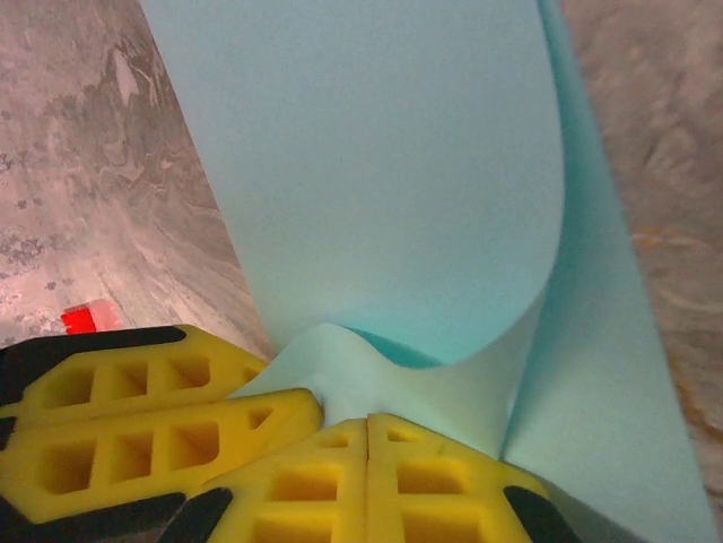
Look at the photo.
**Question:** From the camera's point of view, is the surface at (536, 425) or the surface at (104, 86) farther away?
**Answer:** the surface at (104, 86)

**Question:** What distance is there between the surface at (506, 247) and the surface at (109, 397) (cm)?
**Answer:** 9.1 cm

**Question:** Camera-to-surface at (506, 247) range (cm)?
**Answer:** 5.9 cm

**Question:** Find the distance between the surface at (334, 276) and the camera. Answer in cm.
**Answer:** 9.2 cm

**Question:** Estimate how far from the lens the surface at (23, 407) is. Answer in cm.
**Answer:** 9.3 cm

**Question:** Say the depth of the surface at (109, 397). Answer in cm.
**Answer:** 9.8 cm

